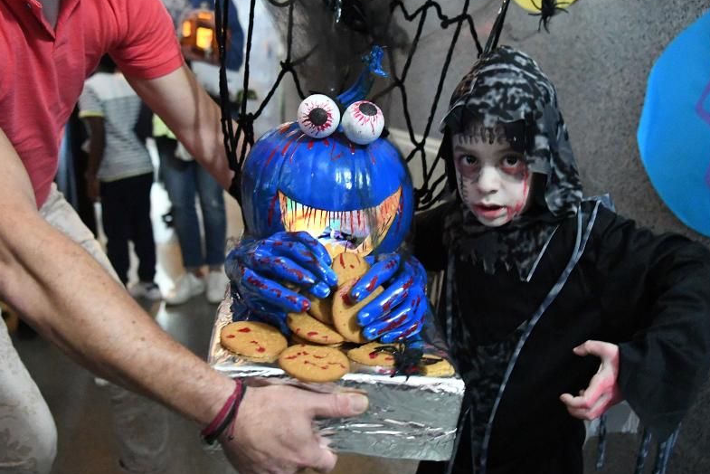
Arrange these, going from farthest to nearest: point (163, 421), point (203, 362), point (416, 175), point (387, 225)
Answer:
1. point (416, 175)
2. point (163, 421)
3. point (387, 225)
4. point (203, 362)

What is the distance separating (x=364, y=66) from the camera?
84 cm

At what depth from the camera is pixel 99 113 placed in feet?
6.60

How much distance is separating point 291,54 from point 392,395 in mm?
526

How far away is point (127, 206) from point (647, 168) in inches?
69.2

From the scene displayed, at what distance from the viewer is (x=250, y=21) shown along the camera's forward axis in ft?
2.69

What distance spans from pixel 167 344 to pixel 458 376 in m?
0.35

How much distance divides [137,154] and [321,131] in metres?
1.51

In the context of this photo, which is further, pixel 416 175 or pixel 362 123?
pixel 416 175

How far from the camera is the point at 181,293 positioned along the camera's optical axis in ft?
7.94

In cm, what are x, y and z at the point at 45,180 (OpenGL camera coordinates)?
(-53, 10, -103)

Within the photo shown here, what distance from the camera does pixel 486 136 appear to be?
0.77 m

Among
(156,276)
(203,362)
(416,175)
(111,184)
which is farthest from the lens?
(156,276)

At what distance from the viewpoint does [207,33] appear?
1783mm

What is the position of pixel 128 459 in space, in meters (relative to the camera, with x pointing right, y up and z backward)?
(-0.50, -0.49, -1.31)

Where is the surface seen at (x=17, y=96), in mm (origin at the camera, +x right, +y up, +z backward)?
(-493, 205, -877)

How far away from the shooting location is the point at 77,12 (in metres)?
0.94

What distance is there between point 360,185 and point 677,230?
63cm

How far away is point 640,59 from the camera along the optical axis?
3.60 ft

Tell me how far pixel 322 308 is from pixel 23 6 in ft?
1.91

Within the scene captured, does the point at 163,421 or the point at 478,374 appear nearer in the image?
the point at 478,374

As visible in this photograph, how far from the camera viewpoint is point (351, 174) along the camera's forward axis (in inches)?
31.6
